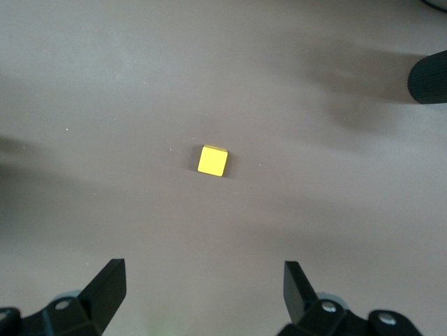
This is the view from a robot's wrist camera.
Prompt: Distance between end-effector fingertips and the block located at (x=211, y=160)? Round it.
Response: 38 cm.

